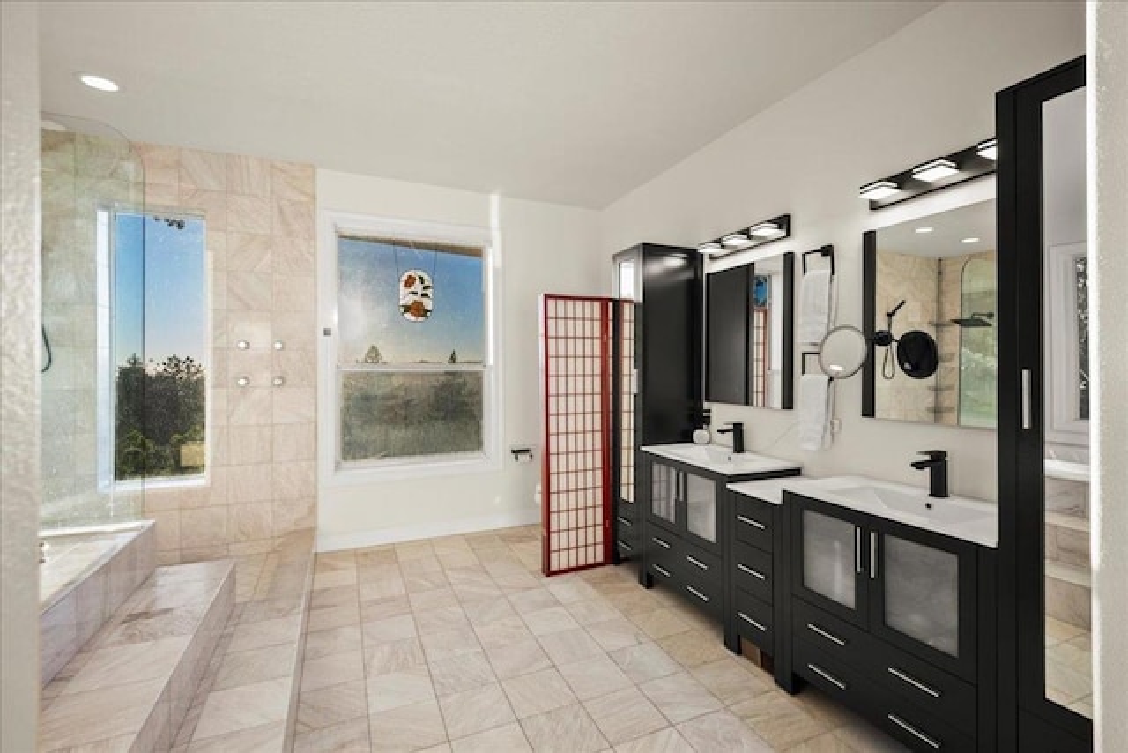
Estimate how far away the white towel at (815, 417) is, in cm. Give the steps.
Edges: (816, 373), (814, 451)
Actual size ≈ 40.0 cm
Apparent size = √((816 - 814)² + (451 - 373)²) = 78 px
Focal length ≈ 520 px
Distance from the camera = focal length × actual size / apparent size = 520 × 40.0 / 78 = 266.7 cm
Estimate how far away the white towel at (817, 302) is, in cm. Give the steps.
Edges: (816, 269), (813, 345)
Actual size ≈ 39.5 cm
Apparent size = √((816 - 813)² + (345 - 269)²) = 76 px
Distance from the camera = focal length × actual size / apparent size = 520 × 39.5 / 76 = 270.3 cm
